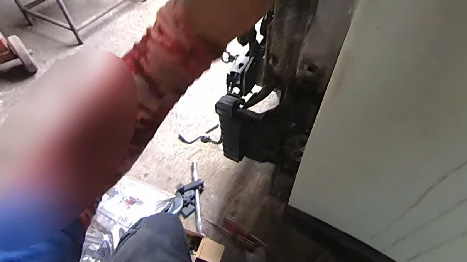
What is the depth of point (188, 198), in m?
1.053
